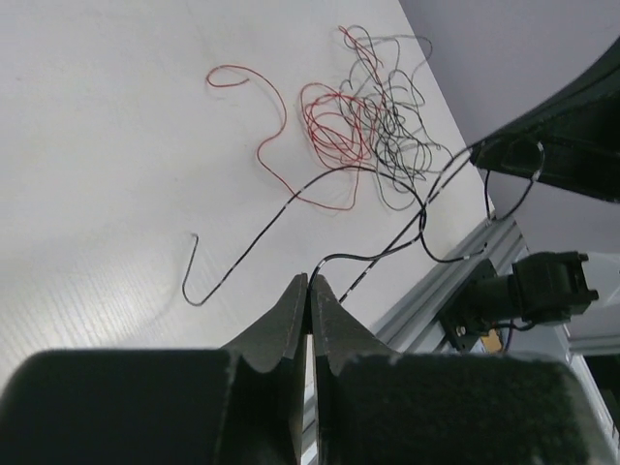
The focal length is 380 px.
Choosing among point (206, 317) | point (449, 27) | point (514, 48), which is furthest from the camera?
point (449, 27)

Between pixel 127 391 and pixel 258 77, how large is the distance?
0.421 m

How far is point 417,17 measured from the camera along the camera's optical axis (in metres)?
0.768

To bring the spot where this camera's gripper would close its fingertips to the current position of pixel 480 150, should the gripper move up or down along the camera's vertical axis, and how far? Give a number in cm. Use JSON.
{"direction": "up", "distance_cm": 6.8}

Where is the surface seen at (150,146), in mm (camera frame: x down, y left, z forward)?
(-74, 130, 305)

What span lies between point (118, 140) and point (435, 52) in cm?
69.5

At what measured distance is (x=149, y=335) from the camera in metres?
0.265

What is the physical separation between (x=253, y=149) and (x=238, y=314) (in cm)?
16.1

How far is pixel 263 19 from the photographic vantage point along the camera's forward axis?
0.440 m

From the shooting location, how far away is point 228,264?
0.321m

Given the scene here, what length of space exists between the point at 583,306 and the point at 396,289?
0.721ft

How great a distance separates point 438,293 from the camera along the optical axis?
521 mm

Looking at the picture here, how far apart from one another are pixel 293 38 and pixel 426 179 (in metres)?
0.281

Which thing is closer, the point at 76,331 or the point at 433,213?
the point at 76,331

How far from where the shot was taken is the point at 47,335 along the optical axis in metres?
0.227

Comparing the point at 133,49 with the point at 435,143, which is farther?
the point at 435,143

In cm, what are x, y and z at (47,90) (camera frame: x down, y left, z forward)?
(-10.5, 18.7, 26.6)

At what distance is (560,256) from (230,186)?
408 mm

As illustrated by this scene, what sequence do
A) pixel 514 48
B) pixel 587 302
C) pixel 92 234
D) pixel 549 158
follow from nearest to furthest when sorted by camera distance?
pixel 549 158 < pixel 92 234 < pixel 587 302 < pixel 514 48

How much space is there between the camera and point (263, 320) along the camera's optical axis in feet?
0.317

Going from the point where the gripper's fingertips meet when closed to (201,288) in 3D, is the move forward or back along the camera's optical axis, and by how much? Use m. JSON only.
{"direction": "forward", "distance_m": 0.150}

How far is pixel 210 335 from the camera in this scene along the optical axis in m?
0.294

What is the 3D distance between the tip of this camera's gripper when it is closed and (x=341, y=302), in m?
0.253

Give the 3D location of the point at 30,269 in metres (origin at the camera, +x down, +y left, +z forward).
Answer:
(0.019, 0.173, 0.230)

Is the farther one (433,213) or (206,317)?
(433,213)

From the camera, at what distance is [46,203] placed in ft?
0.807

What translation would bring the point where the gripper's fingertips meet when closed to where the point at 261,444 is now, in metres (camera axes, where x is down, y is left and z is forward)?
(0.008, 0.005, -0.103)
